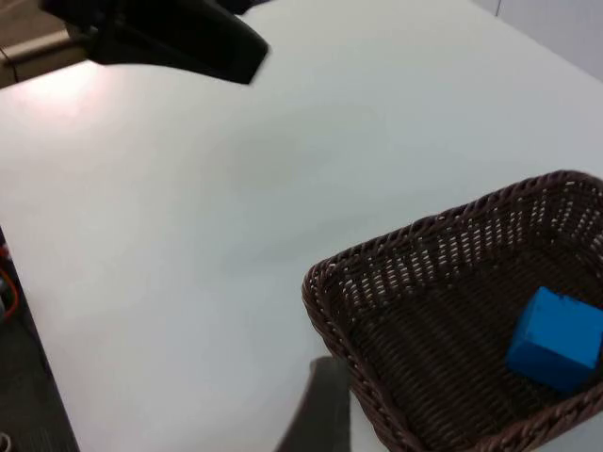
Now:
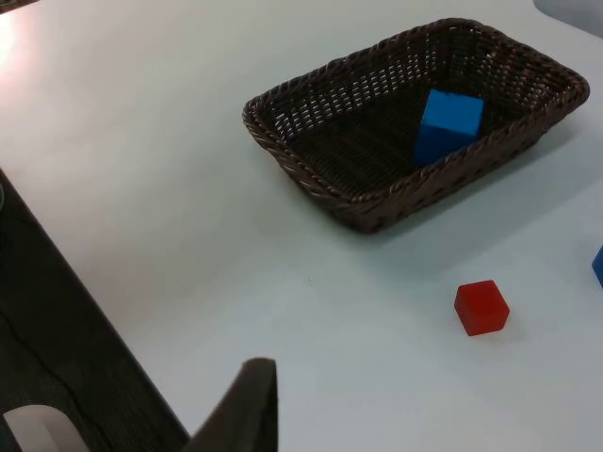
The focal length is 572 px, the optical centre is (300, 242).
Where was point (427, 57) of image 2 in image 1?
[533, 215]
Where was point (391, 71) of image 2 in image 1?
[487, 231]
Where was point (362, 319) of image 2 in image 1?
out of view
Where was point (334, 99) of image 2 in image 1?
[414, 263]
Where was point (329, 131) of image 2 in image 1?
[404, 299]
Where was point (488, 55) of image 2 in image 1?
out of view
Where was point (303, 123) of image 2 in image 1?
[374, 289]
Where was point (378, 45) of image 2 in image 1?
[476, 204]
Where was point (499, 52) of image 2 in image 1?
out of view
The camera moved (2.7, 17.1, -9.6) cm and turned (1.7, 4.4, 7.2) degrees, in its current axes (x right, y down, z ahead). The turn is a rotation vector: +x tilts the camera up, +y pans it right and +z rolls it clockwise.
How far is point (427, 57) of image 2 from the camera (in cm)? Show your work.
In image 1: (533, 215)
Lens distortion: small
Without the rotation = (533, 215) rotated by (-1.7, -4.4, -7.2) degrees = (479, 207)
Disparity in y = 207 - 57 = 150 px
Pixels from centre = 207 - 242 = -35 px
Depth = (focal length * move down - pixels from centre * move ahead) / disparity = (572 * 17.1 - (-35) * (-9.6)) / 150 = (9781.2 - 336) / 150 = 9445.2 / 150 = 63.0 cm
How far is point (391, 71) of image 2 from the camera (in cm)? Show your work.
In image 1: (487, 231)
Lens distortion: small
Without the rotation = (487, 231) rotated by (-1.7, -4.4, -7.2) degrees = (438, 228)
Disparity in y = 228 - 71 = 157 px
Pixels from centre = 228 - 242 = -14 px
Depth = (focal length * move down - pixels from centre * move ahead) / disparity = (572 * 17.1 - (-14) * (-9.6)) / 157 = (9781.2 - 134.4) / 157 = 9646.8 / 157 = 61.4 cm
